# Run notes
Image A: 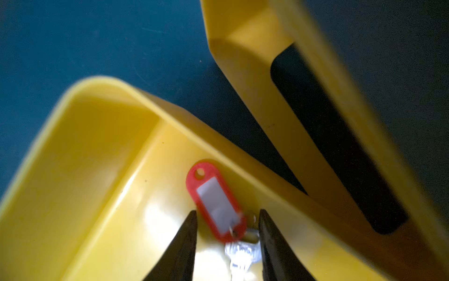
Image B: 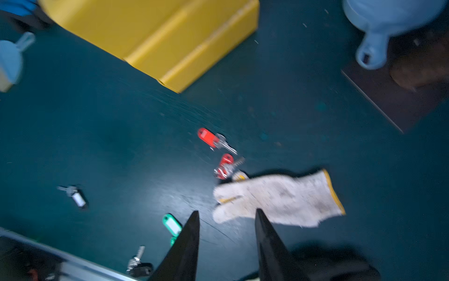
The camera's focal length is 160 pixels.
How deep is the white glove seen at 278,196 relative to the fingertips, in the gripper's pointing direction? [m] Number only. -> 0.150
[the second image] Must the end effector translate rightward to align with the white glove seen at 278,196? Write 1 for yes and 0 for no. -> 1
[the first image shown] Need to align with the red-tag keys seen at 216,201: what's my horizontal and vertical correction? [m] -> left: 0.005 / up: 0.010
